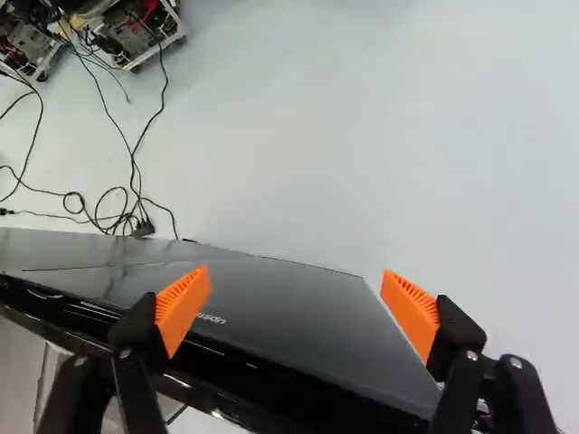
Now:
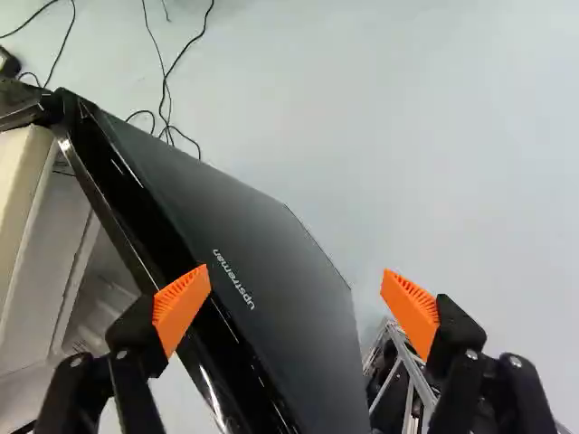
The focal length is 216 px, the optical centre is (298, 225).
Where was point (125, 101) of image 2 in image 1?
[96, 181]
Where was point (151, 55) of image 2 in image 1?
[115, 137]
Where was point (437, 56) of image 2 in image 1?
[373, 96]
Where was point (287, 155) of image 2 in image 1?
[255, 208]
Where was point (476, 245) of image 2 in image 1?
[450, 264]
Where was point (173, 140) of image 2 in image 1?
[146, 211]
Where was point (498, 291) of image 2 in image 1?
[483, 307]
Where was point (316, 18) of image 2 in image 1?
[260, 81]
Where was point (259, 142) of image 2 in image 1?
[227, 200]
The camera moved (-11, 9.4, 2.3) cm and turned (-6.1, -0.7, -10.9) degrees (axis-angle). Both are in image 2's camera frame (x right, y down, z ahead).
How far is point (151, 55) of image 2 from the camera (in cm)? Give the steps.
Match in image 1: (115, 137)
Lens distortion: small
With the camera's turn undone = (115, 137) rotated by (6.1, 0.7, 10.9) degrees = (132, 75)
Disparity in y = 75 - 55 = 20 px
Pixels from centre = 75 - 225 = -150 px
Depth = (focal length * move down - pixels from centre * move ahead) / disparity = (216 * 9.4 - (-150) * 2.3) / 20 = (2030.4 - (-345)) / 20 = 2375.4 / 20 = 118.8 cm
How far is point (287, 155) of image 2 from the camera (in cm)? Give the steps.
Match in image 1: (255, 208)
Lens distortion: small
With the camera's turn undone = (255, 208) rotated by (6.1, 0.7, 10.9) degrees = (263, 177)
Disparity in x = 263 - 287 = -24 px
Pixels from centre = 263 - 298 = -35 px
Depth = (focal length * move right - pixels from centre * move ahead) / disparity = (216 * (-11) - (-35) * 2.3) / (-24) = (-2376 - (-80.5)) / (-24) = -2295.5 / (-24) = 95.6 cm
